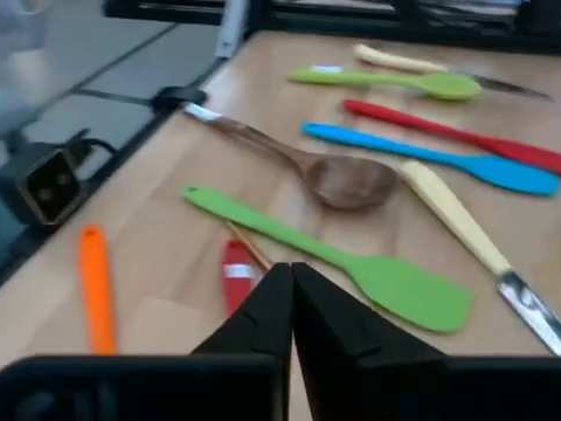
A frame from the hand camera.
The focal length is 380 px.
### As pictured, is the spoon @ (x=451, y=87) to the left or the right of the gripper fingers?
right

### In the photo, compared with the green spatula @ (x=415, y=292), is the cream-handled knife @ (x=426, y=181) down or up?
up

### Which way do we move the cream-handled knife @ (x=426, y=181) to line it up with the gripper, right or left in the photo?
left

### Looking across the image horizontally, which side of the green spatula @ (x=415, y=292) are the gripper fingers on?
left

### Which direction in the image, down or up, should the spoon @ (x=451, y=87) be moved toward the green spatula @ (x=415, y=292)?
down

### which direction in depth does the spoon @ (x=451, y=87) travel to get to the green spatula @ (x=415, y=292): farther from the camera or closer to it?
closer

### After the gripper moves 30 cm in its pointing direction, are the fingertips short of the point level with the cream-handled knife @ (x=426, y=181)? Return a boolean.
false

